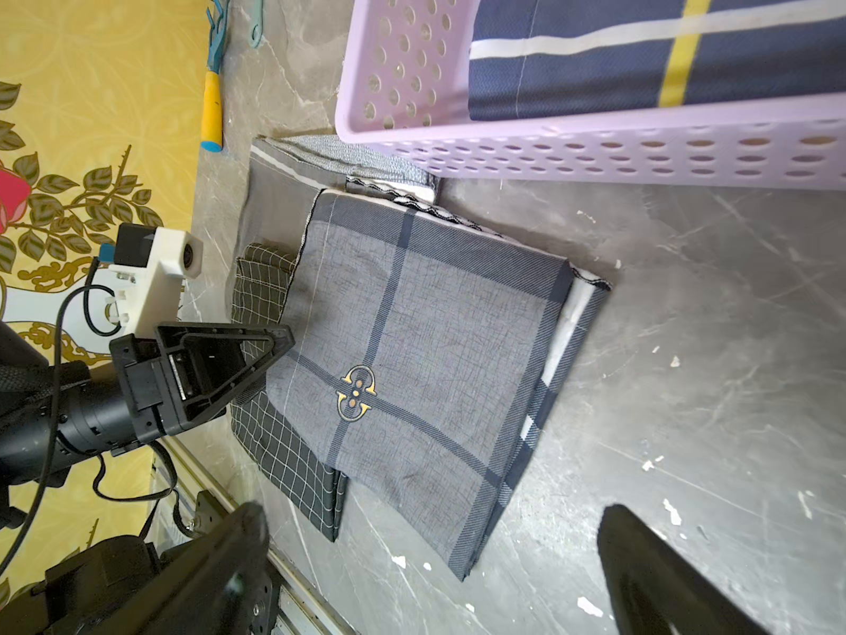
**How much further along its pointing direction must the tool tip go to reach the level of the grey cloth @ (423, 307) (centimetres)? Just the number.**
16.4

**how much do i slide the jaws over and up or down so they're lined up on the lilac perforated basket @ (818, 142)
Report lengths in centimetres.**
right by 12.0; up by 8.5

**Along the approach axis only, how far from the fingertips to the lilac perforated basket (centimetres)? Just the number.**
5.8

